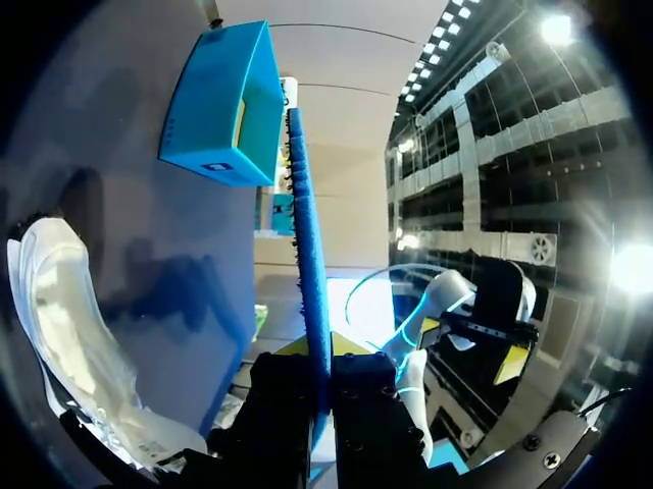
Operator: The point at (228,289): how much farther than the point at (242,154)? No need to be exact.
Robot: 13 in
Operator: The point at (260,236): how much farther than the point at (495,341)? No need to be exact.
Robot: 63 in
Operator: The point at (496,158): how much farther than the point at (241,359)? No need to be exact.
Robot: 86 in
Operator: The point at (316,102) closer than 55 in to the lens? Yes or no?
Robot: no
